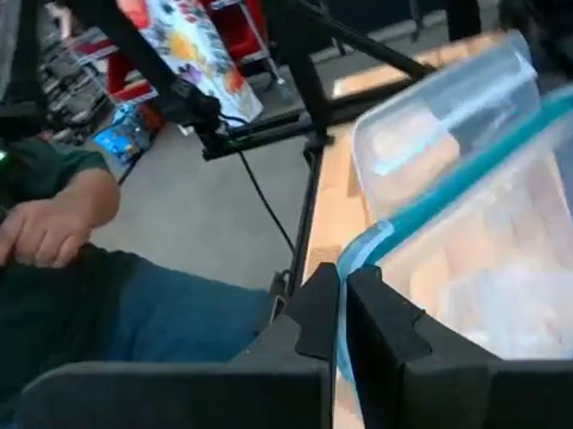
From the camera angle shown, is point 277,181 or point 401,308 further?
point 277,181

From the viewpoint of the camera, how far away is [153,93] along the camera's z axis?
2679mm

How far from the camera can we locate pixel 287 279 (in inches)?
20.61

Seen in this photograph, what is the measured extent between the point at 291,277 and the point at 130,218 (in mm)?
2065

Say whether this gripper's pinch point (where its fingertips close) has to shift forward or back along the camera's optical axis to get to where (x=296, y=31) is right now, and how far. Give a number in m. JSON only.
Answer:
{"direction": "forward", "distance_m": 0.515}

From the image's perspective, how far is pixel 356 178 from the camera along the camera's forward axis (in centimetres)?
61.0

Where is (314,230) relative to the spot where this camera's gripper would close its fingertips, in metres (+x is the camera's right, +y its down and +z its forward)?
(0.026, 0.005, 0.462)

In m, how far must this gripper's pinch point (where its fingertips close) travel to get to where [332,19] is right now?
0.609

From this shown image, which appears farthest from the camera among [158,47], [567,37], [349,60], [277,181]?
[349,60]

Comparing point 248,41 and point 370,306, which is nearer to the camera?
point 370,306

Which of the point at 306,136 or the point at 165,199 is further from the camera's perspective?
the point at 165,199

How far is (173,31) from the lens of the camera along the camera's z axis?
2.160m

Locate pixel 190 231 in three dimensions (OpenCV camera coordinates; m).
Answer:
(-0.488, 0.088, 2.009)

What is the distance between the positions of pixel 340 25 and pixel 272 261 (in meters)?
1.109

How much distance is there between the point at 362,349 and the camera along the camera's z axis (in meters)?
0.082

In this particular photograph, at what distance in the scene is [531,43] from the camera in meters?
0.197

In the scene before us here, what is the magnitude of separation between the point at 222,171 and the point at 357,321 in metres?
2.287

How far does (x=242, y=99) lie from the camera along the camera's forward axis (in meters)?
2.459

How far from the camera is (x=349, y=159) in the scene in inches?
25.69

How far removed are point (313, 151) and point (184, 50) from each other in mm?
1832

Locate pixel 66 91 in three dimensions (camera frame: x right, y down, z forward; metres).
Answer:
(-2.094, -1.178, 3.777)

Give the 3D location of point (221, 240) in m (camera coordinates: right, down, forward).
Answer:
(-0.304, 0.121, 1.848)

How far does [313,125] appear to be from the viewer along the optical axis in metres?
0.740

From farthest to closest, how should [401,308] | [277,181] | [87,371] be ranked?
1. [277,181]
2. [401,308]
3. [87,371]

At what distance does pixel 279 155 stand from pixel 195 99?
1.451 metres

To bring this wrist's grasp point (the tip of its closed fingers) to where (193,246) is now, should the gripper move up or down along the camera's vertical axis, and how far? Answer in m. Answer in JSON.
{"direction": "down", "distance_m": 0.134}

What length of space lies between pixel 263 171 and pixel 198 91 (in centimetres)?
138.1
